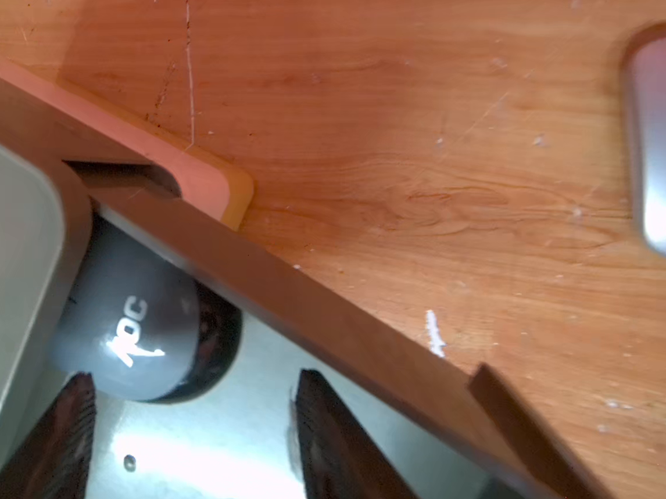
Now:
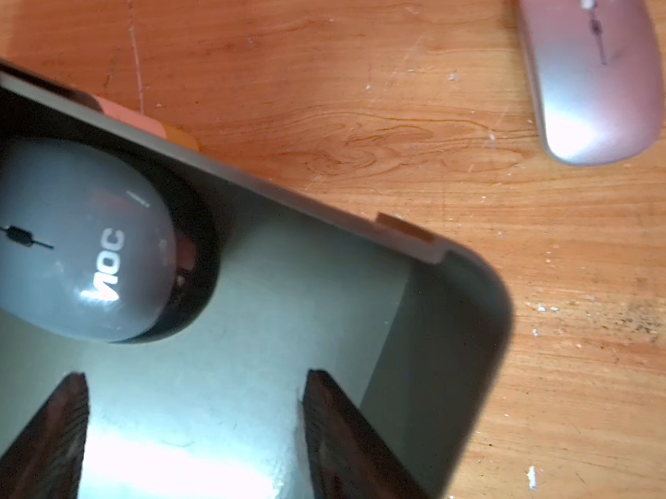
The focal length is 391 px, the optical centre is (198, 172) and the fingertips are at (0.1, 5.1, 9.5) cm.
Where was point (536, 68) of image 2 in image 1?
[642, 147]
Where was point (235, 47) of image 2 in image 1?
[297, 81]
